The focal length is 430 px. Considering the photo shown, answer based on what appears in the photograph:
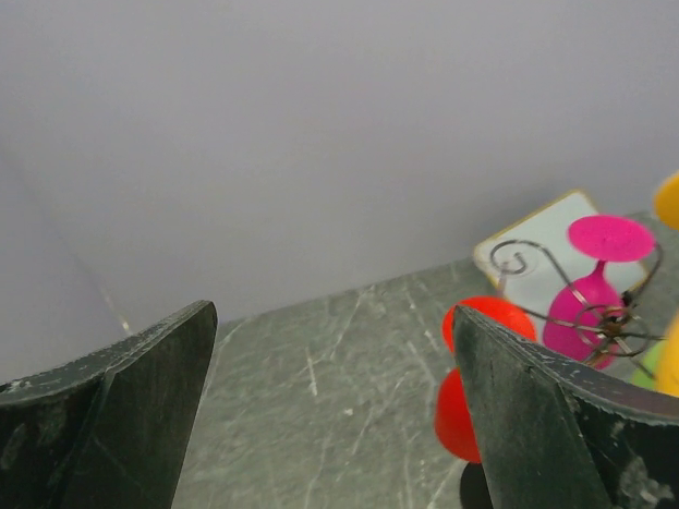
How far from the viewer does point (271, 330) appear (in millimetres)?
834

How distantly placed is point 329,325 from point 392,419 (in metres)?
0.23

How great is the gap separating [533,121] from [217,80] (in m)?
0.54

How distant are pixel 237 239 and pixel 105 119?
0.28m

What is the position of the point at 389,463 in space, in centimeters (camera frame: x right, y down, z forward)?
(7.2, 30.2, 61.0)

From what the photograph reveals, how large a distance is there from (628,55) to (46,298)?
0.98m

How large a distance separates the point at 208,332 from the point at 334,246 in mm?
681

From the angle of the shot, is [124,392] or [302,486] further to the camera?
[302,486]

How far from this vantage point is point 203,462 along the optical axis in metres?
0.64

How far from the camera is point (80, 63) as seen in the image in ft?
1.77

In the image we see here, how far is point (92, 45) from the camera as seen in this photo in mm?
530

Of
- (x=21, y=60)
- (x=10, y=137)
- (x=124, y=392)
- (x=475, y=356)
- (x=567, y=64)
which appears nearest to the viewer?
(x=124, y=392)

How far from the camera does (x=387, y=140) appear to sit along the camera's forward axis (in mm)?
711

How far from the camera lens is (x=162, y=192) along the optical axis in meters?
0.67

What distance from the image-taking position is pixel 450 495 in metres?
0.57

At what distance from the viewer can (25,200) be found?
59.1cm

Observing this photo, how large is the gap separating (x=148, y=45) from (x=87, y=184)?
0.23 meters

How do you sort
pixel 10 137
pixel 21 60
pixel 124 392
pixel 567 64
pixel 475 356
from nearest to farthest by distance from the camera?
pixel 124 392 < pixel 475 356 < pixel 21 60 < pixel 10 137 < pixel 567 64

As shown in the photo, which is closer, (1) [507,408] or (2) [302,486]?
(1) [507,408]

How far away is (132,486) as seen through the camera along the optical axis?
9.1 centimetres

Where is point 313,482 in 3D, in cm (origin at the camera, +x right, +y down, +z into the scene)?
(-3.8, 32.6, 60.3)

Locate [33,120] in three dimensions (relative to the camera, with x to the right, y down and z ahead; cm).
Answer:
(-40.8, -17.9, 56.2)

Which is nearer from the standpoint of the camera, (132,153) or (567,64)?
(132,153)
